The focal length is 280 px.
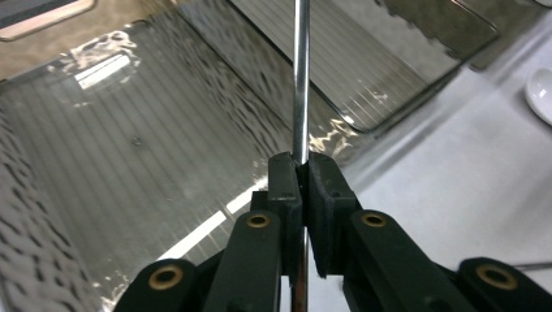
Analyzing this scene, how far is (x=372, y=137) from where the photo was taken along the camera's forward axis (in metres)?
0.185

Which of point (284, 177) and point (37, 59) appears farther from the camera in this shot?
point (37, 59)

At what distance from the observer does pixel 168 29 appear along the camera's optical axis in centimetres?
28.1

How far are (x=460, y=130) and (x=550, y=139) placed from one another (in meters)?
0.087

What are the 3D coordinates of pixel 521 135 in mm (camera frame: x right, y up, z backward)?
(231, 19, -264)

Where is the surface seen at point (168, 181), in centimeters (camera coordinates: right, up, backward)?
(-8.4, -2.0, -22.1)

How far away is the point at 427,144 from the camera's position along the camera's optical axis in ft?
0.829

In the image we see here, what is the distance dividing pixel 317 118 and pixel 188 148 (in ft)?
0.360

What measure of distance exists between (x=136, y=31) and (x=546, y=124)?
1.357 ft

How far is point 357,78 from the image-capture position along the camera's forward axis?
0.907 feet

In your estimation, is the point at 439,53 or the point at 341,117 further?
the point at 439,53

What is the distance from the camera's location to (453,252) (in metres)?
0.214

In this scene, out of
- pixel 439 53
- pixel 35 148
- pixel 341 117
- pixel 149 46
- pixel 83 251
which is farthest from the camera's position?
pixel 149 46

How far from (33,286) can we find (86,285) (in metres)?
0.048

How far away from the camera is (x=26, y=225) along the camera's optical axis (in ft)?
0.537

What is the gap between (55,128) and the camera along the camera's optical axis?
0.234 m

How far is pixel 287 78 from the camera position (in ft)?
0.649
